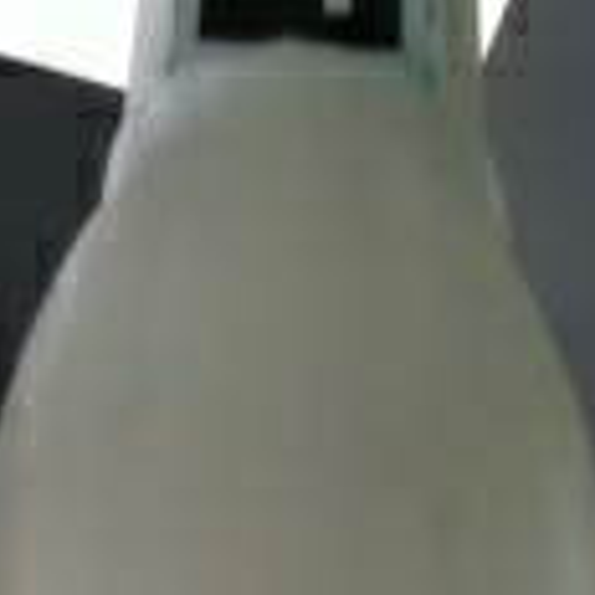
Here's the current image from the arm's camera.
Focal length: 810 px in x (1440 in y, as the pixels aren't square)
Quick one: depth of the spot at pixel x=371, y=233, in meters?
Roughly 0.066 m.
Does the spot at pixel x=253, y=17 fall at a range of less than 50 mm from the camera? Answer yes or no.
No.
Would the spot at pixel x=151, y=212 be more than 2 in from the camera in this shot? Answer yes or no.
Yes.
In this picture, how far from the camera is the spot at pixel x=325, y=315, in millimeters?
The spot at pixel x=325, y=315 sits about 63 mm away.
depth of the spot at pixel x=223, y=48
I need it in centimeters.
That's 7.8 cm.
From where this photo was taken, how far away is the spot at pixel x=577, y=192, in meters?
Roughly 0.268 m from the viewpoint.
